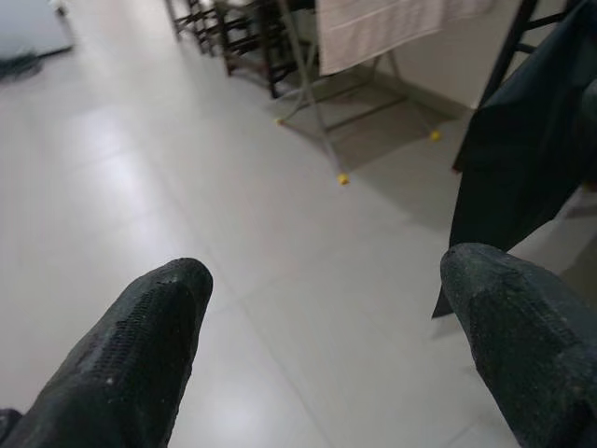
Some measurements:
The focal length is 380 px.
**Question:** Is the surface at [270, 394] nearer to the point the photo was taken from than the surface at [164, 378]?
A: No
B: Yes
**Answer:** A

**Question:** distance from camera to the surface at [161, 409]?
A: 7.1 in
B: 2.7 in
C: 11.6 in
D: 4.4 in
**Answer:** B

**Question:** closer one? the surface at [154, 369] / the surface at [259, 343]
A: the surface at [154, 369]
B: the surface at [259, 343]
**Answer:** A

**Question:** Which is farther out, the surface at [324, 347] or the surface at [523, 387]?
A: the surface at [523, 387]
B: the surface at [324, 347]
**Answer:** B

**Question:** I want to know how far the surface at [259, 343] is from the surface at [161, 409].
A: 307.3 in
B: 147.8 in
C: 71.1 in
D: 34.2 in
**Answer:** D

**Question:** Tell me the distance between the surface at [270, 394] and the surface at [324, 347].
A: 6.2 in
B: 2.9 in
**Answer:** A

